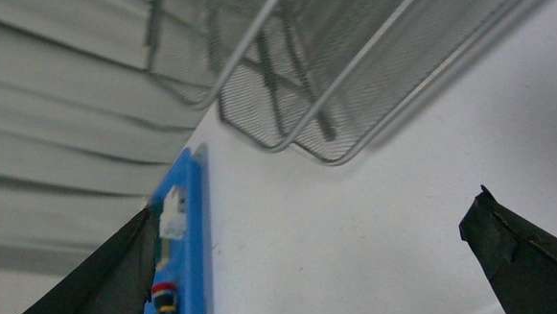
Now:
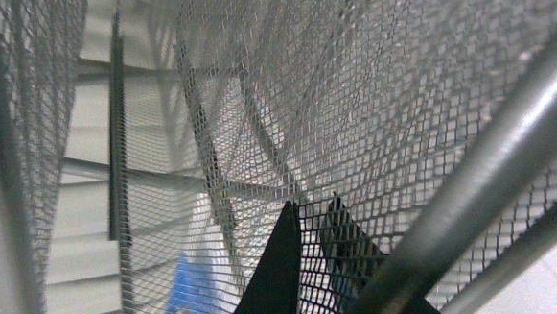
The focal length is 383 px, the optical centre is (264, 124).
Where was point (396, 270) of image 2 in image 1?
on the gripper
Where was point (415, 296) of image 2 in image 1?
on the gripper
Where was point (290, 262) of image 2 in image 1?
on the gripper
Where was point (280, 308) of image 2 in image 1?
on the gripper
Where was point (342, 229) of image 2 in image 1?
on the gripper
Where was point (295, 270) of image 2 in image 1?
on the gripper
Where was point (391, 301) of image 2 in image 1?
on the gripper
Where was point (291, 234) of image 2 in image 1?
on the gripper
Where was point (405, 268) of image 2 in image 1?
on the gripper
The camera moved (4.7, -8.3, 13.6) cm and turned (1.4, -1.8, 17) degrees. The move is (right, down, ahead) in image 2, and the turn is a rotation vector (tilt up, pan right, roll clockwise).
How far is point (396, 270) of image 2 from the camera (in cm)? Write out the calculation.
Match in image 1: it moves with the camera, so can't triangulate
Estimated depth ≈ 7.4 cm
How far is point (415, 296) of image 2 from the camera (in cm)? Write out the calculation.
Match in image 1: it moves with the camera, so can't triangulate
Estimated depth ≈ 6.8 cm
